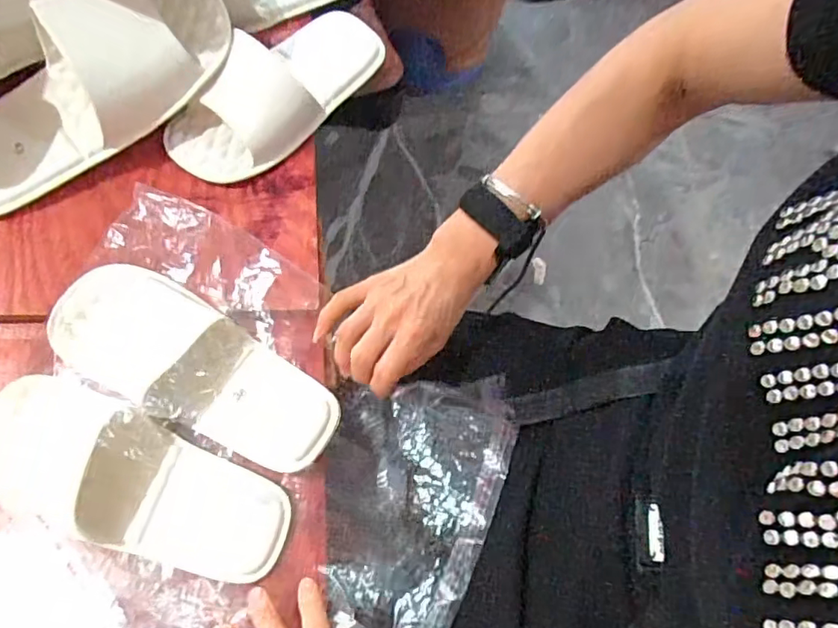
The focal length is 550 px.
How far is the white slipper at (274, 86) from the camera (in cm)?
48.7
